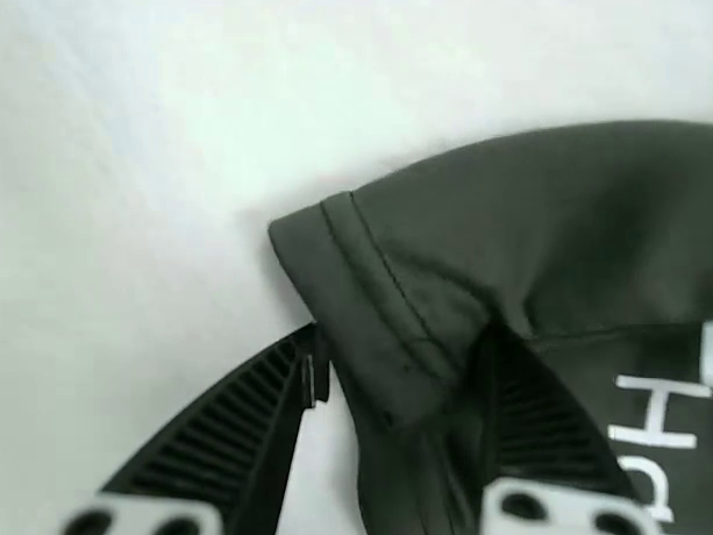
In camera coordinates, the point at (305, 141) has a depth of 5 inches.
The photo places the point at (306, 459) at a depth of 6 inches.
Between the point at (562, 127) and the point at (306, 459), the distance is 4 inches.
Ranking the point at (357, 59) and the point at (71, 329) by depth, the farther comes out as the point at (71, 329).
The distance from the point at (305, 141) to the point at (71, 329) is 3 inches.
